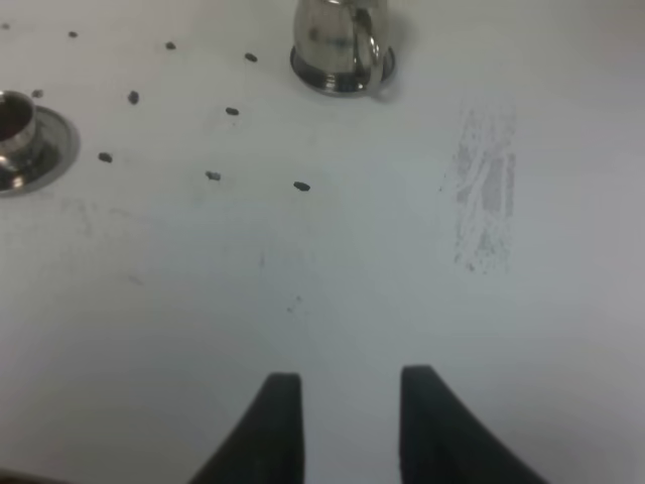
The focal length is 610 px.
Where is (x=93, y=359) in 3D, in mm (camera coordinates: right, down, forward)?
(-142, 71, 379)

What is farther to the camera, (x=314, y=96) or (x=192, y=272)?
(x=314, y=96)

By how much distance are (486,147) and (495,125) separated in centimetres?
2.7

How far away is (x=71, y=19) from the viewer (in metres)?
0.573

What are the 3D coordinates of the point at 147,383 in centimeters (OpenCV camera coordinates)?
(-10.6, 8.4, 37.1)

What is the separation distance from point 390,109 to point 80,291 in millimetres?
279

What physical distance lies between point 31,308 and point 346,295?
203 millimetres

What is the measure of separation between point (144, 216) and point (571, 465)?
31.9 centimetres

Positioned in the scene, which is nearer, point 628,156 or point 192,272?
point 192,272

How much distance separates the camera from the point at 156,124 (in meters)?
0.496

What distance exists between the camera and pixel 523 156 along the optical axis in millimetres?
483

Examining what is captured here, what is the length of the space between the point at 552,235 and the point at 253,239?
0.697ft

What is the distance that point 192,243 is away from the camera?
1.410 ft

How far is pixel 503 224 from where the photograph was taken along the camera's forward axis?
17.50 inches

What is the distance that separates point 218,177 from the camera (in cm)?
46.5

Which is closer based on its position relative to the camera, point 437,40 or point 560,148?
point 560,148

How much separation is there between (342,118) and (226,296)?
0.187 m

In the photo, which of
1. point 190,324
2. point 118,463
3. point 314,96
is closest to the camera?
point 118,463

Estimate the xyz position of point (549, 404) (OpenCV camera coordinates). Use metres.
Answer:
(0.134, 0.096, 0.368)

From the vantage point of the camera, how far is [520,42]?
22.24 inches

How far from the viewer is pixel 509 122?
0.505m

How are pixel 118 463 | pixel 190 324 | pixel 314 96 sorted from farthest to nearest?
pixel 314 96 → pixel 190 324 → pixel 118 463

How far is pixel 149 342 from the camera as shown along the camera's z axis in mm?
386
